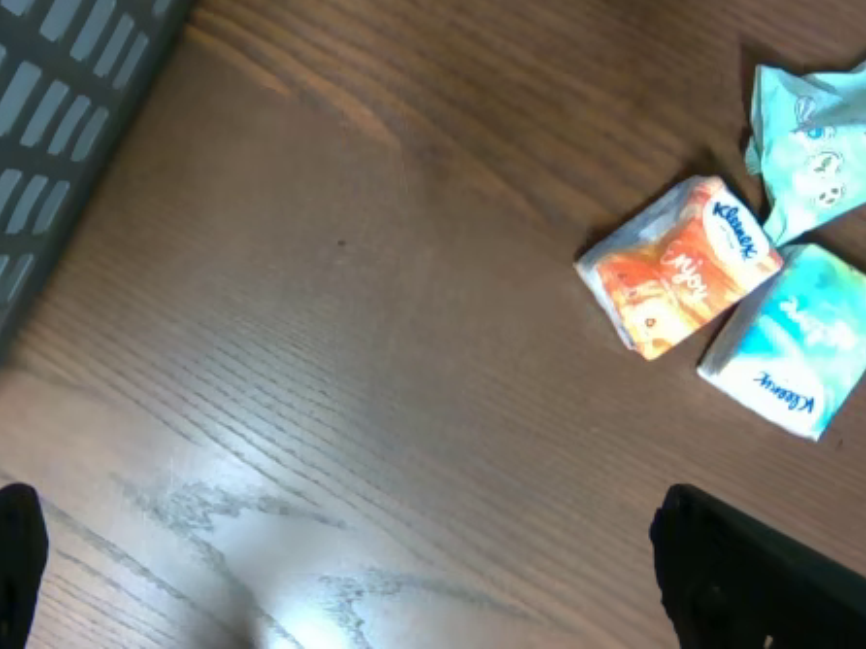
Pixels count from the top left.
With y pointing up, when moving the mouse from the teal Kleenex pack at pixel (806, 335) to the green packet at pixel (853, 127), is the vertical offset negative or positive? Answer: positive
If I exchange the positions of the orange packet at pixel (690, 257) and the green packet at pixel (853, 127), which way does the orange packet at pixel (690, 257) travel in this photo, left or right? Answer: right
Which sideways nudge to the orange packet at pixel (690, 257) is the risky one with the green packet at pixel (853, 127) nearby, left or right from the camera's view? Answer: right
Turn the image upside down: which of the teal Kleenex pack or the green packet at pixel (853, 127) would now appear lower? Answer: the green packet
